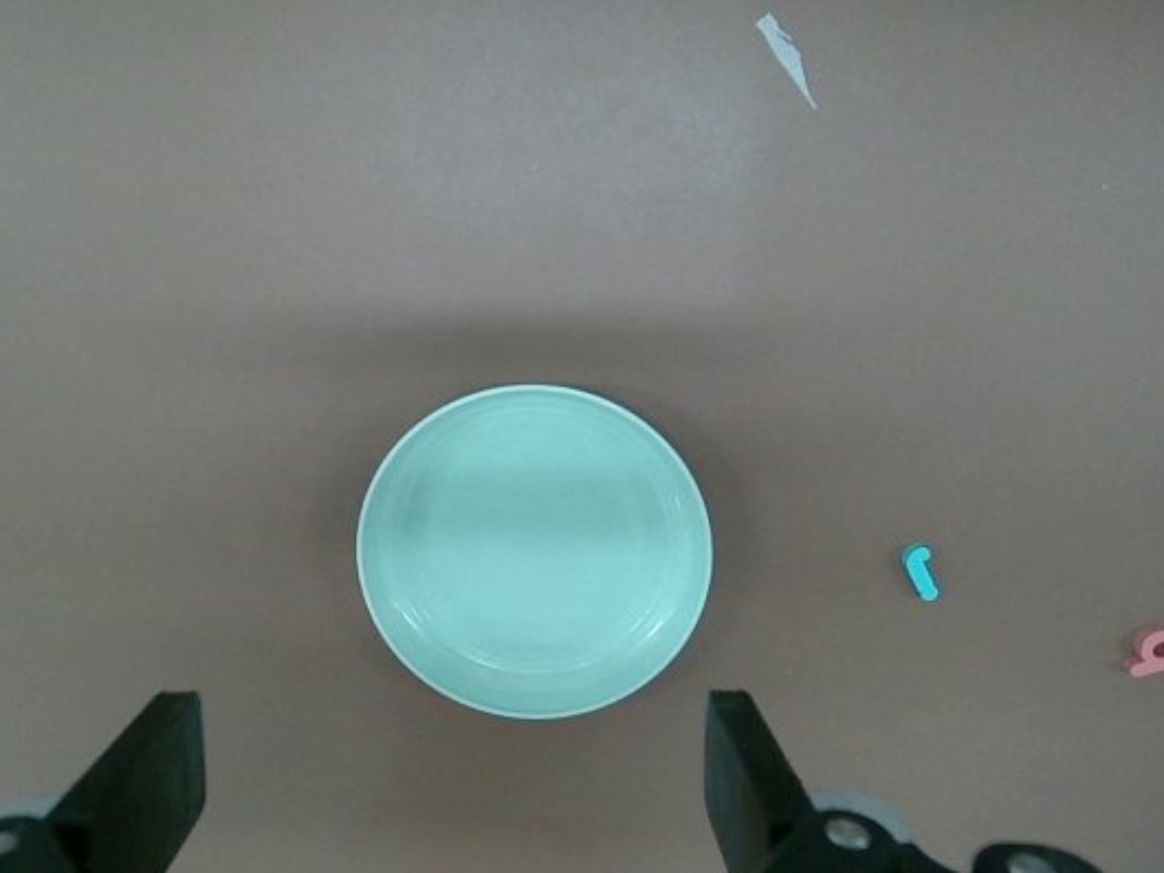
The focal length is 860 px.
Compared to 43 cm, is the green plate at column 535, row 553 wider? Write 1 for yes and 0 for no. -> 0
